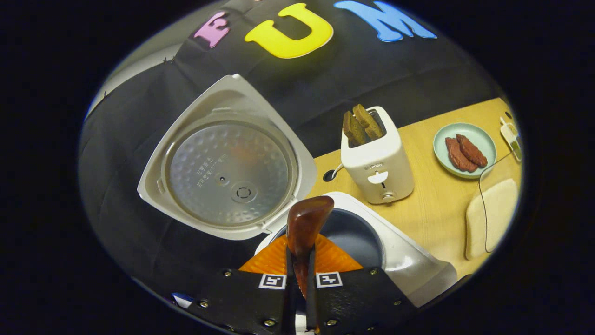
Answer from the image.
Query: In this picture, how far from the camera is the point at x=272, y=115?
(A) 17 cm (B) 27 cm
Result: (A) 17 cm
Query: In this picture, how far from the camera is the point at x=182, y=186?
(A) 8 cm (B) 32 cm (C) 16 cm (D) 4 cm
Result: (C) 16 cm
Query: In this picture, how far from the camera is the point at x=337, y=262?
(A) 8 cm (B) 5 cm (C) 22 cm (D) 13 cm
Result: (A) 8 cm
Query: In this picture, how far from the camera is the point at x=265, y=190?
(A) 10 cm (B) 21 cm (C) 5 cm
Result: (B) 21 cm
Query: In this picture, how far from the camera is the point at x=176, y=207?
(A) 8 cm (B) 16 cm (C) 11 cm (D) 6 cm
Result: (B) 16 cm
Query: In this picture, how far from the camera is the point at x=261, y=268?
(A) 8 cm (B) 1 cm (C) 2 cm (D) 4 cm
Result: (A) 8 cm
